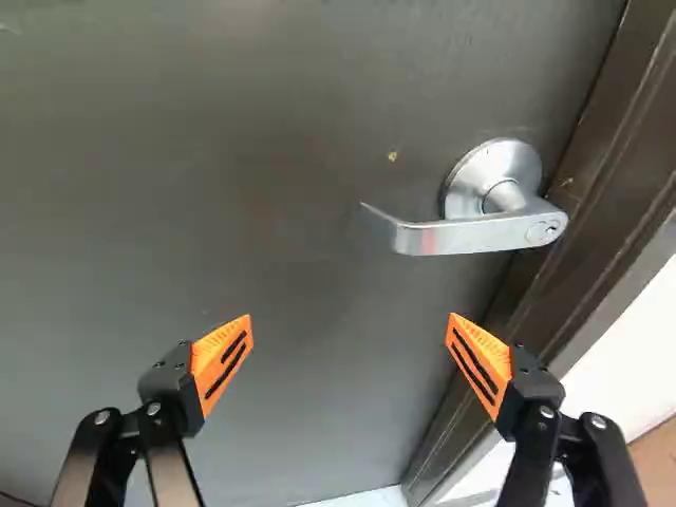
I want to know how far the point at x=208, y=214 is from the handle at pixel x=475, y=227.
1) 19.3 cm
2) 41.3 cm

1

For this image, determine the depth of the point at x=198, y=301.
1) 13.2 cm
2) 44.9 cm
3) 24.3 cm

3

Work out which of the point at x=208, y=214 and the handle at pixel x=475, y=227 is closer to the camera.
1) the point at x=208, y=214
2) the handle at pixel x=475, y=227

2

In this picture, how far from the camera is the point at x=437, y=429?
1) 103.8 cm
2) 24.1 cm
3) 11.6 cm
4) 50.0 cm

4

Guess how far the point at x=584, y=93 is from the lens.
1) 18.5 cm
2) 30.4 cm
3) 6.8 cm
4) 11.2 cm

1

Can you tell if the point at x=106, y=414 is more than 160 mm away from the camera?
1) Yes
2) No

2

